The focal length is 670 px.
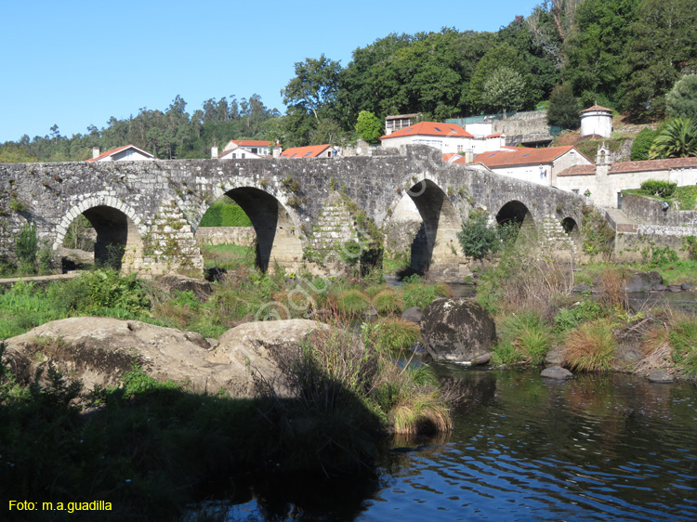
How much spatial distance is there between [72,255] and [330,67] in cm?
4341

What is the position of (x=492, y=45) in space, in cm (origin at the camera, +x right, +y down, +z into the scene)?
(1412, -2125, 6631)

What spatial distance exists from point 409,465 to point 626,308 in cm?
893

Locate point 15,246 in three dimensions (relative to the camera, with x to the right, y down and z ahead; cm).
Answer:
(-842, -36, 1705)

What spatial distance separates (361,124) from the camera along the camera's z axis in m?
61.2

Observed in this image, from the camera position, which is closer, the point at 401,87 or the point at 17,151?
the point at 17,151

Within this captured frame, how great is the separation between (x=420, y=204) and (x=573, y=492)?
20831 millimetres

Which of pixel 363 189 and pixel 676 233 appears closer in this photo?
pixel 363 189

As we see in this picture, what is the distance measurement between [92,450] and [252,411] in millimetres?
2238

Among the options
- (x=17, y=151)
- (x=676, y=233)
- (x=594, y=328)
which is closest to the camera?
(x=594, y=328)

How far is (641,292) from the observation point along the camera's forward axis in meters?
23.4

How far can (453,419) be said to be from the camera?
32.9 feet

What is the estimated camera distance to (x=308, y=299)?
18.2 metres

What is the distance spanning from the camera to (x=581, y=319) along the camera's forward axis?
575 inches

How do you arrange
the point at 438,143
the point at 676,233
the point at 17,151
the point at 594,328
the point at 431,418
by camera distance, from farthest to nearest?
the point at 438,143 → the point at 17,151 → the point at 676,233 → the point at 594,328 → the point at 431,418

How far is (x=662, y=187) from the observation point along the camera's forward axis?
3703 cm

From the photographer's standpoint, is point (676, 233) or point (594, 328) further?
point (676, 233)

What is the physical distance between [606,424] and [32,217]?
1446 centimetres

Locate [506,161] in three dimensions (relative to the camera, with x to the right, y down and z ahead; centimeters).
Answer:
(1096, -695, 4691)

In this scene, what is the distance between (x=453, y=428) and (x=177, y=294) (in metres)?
8.93

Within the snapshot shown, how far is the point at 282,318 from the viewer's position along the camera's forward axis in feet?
52.3

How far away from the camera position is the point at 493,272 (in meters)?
19.5

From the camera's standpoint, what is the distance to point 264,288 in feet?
57.7
